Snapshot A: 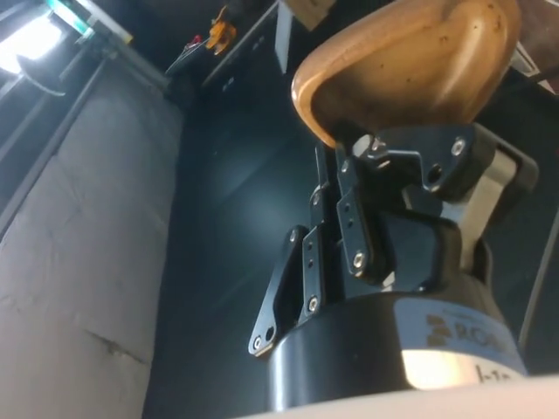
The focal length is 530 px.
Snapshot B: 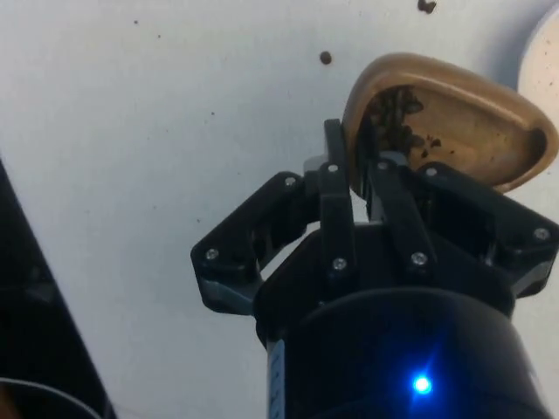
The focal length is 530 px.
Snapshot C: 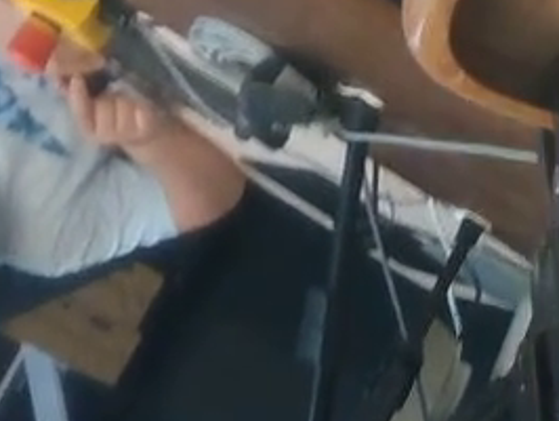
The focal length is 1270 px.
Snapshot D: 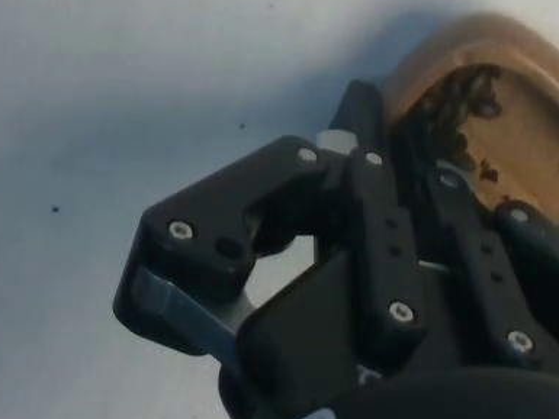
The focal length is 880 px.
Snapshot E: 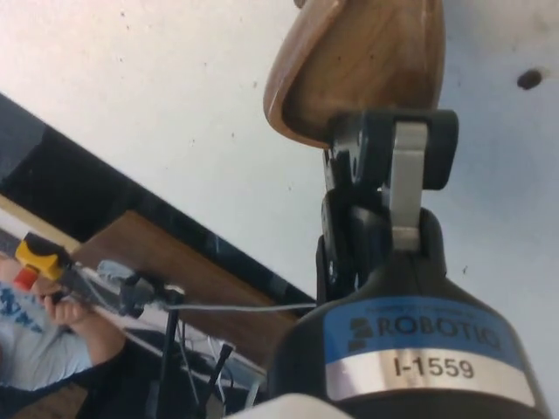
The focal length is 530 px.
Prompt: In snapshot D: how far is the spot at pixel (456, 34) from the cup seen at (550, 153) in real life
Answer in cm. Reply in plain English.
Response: The distance separating the cup seen at (550, 153) and the spot at pixel (456, 34) is roughly 4 cm.

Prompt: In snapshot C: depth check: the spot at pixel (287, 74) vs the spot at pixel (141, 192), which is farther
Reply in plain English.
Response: As for the spot at pixel (287, 74) and the spot at pixel (141, 192), the farther away is the spot at pixel (141, 192).

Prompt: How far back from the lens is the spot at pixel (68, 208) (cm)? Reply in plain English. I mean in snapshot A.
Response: The spot at pixel (68, 208) is at a depth of 261 cm.

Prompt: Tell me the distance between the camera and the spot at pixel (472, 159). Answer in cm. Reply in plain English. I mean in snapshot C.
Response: The spot at pixel (472, 159) lies at roughly 101 cm from the camera.

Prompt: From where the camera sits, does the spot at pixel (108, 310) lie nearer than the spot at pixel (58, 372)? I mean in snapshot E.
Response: yep

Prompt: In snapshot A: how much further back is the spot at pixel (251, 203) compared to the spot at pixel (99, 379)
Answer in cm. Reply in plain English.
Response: From the viewpoint, the spot at pixel (251, 203) is farther than the spot at pixel (99, 379) by approximately 56 cm.

